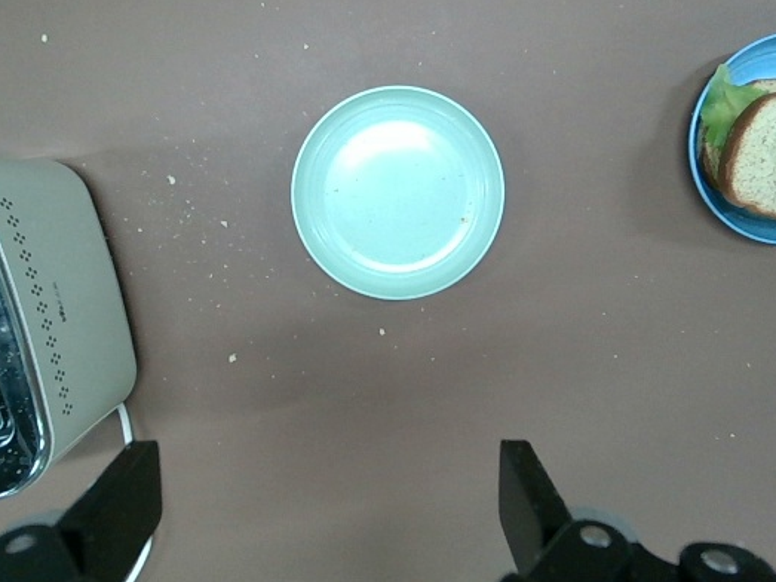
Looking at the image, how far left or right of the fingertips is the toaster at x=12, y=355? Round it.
Left: 23 centimeters.
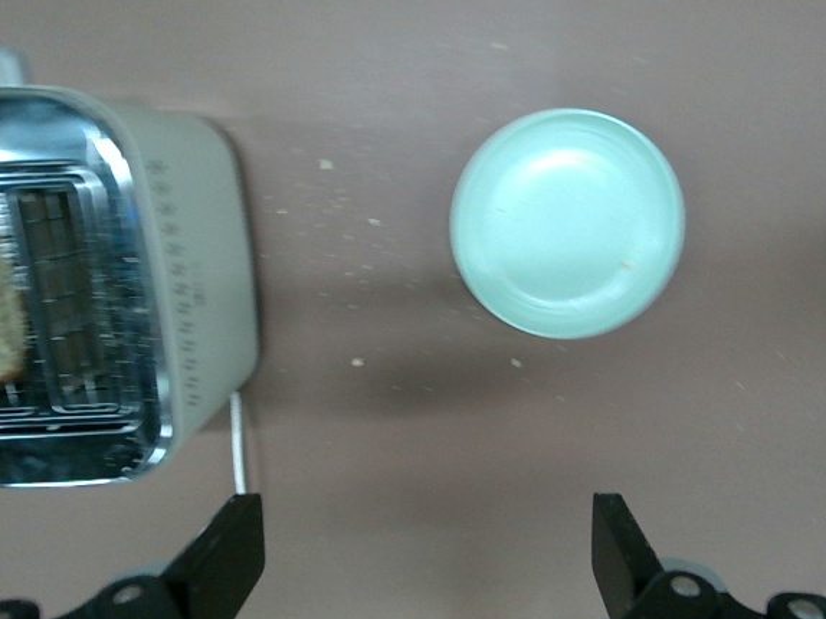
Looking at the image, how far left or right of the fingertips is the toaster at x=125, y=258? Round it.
Left: 19 centimeters.
